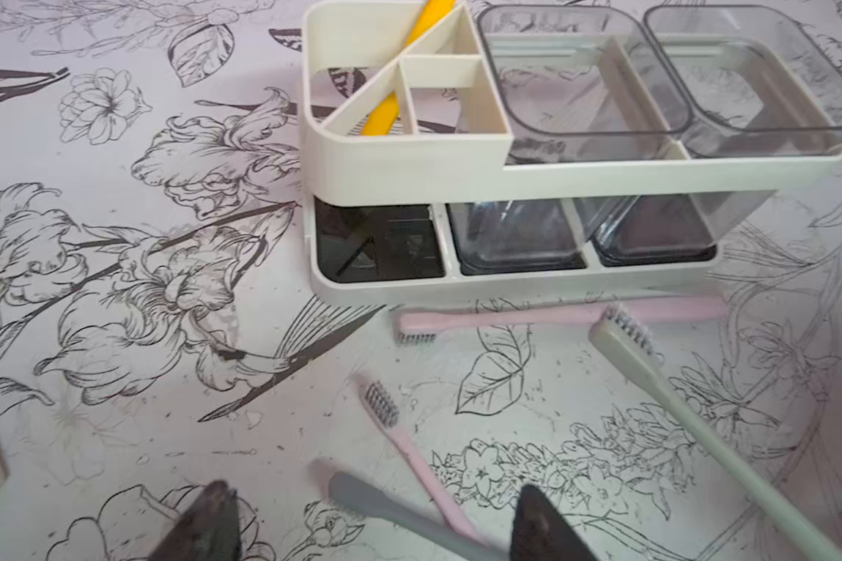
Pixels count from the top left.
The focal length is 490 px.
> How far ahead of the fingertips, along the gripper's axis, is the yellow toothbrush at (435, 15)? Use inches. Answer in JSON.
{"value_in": 6.4}
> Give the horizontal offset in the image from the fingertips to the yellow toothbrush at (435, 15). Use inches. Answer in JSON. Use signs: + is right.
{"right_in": 1.0}
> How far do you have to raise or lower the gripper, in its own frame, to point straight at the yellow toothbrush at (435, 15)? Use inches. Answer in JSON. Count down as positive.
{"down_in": -2.8}
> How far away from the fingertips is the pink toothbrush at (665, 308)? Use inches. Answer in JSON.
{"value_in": 9.0}
